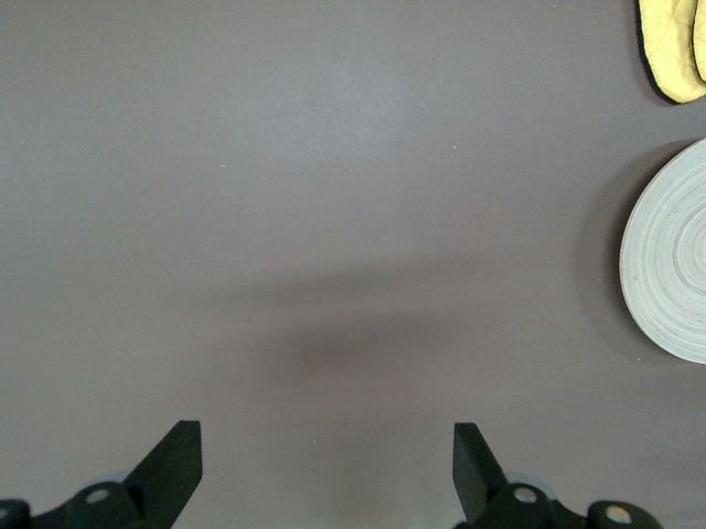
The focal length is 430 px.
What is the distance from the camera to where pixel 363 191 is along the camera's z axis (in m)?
0.523

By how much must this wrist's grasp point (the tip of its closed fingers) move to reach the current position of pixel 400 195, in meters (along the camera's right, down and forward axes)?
(0.065, -0.153, 0.361)

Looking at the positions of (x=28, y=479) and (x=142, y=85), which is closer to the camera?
(x=142, y=85)

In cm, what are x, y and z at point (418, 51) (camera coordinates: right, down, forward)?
(7.2, -25.4, 49.5)

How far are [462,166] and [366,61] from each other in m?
0.168

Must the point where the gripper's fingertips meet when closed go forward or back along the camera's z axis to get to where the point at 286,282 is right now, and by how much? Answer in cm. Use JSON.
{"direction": "forward", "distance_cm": 37.8}

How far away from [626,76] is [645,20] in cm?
5.8

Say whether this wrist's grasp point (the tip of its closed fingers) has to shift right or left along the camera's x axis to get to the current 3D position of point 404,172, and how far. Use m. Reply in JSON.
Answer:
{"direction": "right", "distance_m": 0.069}

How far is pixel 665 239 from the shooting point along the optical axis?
52.1 centimetres

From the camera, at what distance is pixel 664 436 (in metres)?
0.601

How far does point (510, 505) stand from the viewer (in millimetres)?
100

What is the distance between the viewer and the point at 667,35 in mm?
478

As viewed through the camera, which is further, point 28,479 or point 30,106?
point 28,479

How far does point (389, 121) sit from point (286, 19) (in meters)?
0.165

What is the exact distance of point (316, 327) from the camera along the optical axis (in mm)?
556

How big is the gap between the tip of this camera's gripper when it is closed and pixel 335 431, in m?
0.454

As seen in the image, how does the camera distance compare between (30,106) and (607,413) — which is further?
(607,413)

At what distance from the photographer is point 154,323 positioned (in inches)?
21.77

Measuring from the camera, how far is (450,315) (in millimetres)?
558

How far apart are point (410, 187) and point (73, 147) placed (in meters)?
0.410

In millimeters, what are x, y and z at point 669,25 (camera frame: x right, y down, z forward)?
(349, -273, 475)

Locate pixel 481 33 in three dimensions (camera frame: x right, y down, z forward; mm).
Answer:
(145, -274, 492)

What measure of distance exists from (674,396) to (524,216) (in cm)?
34.0

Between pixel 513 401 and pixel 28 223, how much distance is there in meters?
0.671

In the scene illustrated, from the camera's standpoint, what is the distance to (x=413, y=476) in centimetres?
60.6
